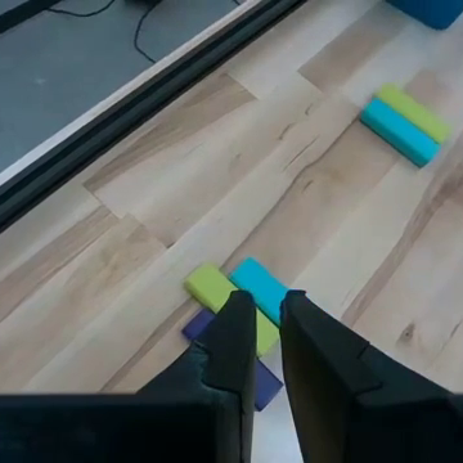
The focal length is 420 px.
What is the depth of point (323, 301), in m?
0.322
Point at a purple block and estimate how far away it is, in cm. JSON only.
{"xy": [269, 385], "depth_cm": 28.2}
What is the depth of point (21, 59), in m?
1.386
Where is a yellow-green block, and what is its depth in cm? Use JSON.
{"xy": [428, 122], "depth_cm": 38.7}
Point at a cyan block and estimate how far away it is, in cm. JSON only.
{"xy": [417, 147], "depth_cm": 37.4}
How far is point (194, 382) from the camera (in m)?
0.061
